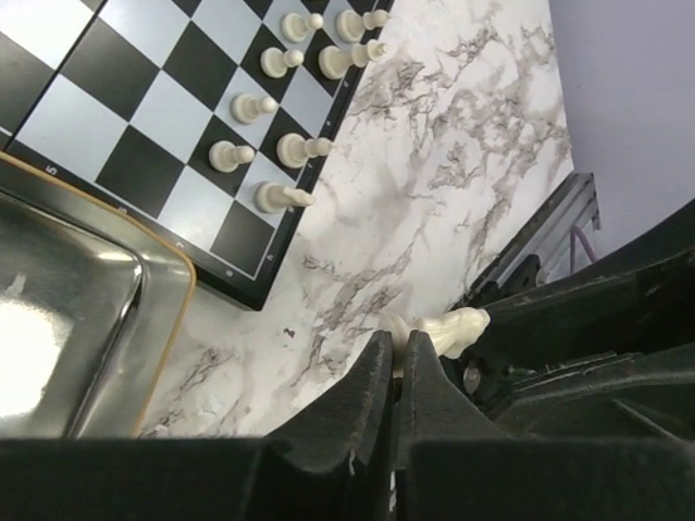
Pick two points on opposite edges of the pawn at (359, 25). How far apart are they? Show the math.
Real size ≈ 3.0 cm
Endpoints: (336, 26), (383, 25)
Size in the image = √((383 − 336)² + (26 − 25)²) = 47 px
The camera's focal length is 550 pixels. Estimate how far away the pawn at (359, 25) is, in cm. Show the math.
Depth = focal length × real size / size in the image = 550 × 3.0 / 47 = 35.1 cm
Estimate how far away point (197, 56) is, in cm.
26.7
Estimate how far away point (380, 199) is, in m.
0.415
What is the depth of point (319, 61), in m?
0.333
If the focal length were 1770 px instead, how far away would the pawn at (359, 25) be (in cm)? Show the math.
Depth = focal length × real size / size in the image = 1770 × 3.0 / 47 = 113.0 cm
